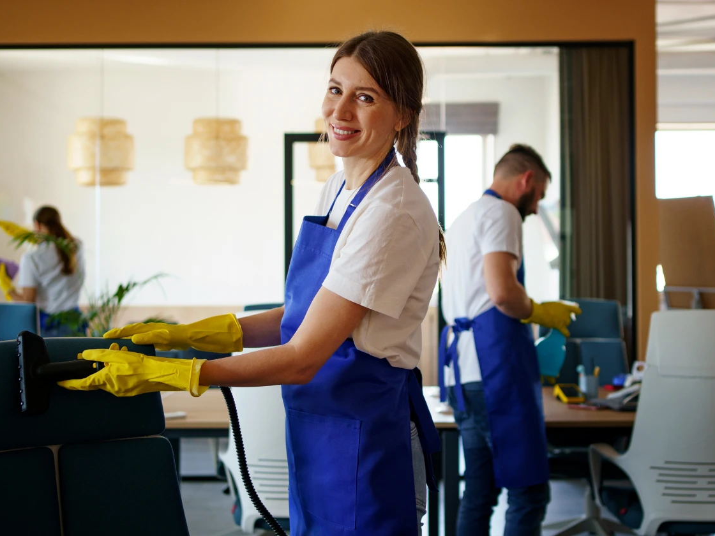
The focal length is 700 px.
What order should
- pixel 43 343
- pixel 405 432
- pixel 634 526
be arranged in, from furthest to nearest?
pixel 634 526, pixel 405 432, pixel 43 343

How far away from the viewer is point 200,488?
3743mm

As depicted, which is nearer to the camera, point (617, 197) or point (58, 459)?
point (58, 459)

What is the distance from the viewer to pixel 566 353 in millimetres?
3321

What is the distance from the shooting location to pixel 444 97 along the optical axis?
4253 millimetres

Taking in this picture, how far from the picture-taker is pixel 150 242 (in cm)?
432

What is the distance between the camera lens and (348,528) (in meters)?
1.20

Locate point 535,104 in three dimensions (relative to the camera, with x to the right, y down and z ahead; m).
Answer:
(1.07, -0.99, 4.23)

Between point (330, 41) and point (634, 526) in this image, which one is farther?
point (330, 41)

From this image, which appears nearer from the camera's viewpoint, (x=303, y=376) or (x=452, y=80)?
(x=303, y=376)

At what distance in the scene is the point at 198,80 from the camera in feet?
14.1

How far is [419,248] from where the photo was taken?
3.91 ft

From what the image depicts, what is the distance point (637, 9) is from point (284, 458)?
337 cm

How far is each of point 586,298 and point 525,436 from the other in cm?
202

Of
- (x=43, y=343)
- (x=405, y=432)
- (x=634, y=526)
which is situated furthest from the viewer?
(x=634, y=526)

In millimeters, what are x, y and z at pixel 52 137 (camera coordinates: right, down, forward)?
(-1886, -808, 4353)

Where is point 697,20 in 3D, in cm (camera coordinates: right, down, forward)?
(271, -198, 561)

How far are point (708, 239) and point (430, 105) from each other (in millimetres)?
1710

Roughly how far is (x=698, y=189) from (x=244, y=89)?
16.7ft

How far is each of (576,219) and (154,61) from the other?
269 centimetres

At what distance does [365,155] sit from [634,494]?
1617 mm

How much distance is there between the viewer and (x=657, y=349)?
2.10 meters

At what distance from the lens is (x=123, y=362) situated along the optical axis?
3.41ft
